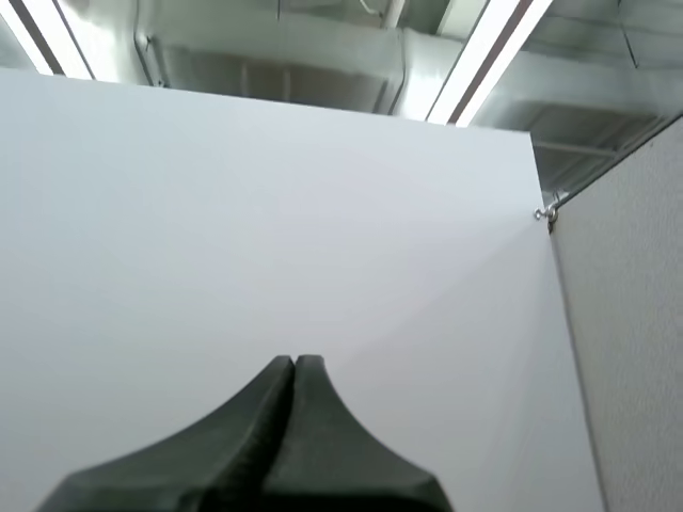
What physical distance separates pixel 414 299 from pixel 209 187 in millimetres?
319

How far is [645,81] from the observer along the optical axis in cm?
233.8

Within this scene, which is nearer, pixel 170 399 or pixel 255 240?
pixel 170 399

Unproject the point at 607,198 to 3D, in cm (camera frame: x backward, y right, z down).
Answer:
(-52.5, 33.8, -7.9)

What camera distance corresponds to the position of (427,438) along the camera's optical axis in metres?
0.497

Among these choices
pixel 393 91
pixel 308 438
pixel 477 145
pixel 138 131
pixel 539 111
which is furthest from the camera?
pixel 539 111

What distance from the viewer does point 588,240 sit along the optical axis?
55.4 centimetres

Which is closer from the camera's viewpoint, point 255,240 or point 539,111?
point 255,240

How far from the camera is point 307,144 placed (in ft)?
2.025

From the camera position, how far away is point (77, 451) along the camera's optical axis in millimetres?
438

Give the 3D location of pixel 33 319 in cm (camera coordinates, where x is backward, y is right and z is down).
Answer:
(-47.6, -36.2, 6.9)

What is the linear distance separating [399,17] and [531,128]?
3.195 feet

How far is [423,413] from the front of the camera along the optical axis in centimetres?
50.6

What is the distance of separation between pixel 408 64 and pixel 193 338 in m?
1.922

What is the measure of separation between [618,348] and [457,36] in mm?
2077

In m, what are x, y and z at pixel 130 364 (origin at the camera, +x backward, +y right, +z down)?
(-0.476, -0.247, 0.121)

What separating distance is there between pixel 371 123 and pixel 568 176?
8.552 feet

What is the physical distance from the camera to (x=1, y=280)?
48.5 centimetres

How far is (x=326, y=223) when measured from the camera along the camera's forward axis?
57.6 centimetres

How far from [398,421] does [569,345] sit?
0.875 ft

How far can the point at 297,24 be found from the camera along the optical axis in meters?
2.007

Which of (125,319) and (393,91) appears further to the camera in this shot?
(393,91)

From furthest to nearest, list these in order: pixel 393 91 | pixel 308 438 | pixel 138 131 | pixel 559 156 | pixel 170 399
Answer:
1. pixel 559 156
2. pixel 393 91
3. pixel 138 131
4. pixel 170 399
5. pixel 308 438
